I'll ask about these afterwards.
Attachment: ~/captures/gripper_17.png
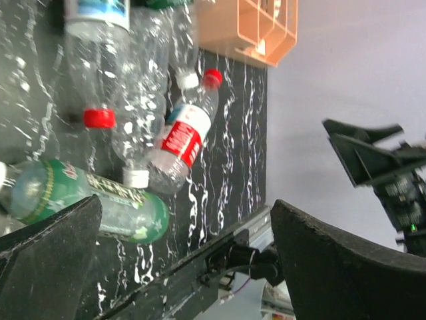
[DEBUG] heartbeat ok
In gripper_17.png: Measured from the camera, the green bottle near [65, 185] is 24.8 centimetres away.
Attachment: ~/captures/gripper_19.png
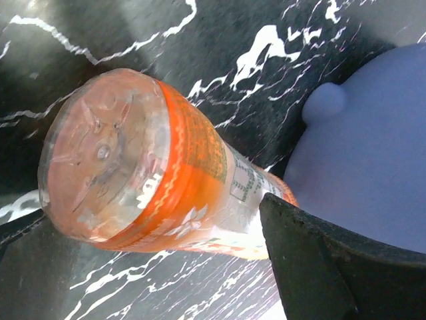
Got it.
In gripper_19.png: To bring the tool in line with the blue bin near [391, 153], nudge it right.
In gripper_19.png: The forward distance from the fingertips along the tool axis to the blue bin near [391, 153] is 3.8 centimetres.
